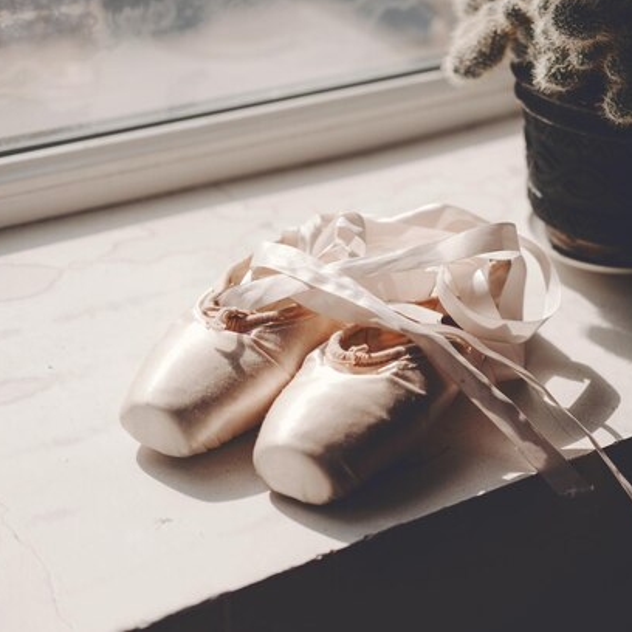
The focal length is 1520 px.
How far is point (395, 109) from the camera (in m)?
1.243
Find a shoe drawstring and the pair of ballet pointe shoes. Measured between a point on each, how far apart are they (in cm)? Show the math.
Shoe drawstring: at (240, 319), depth ≈ 85.9 cm
Pair of ballet pointe shoes: at (358, 350), depth ≈ 84.3 cm
Gap in the image plane ≈ 7.0 cm
Depth gap = 85.9 − 84.3 = 1.6 cm
Total distance = √(gap in the image plane² + depth gap²) = √(7.0² + 1.6²) = 7.2 cm
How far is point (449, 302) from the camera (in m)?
0.881
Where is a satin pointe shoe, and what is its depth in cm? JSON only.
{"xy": [267, 330], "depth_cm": 86.1}
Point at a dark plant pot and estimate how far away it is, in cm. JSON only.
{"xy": [615, 186], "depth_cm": 96.4}
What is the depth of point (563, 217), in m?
1.003
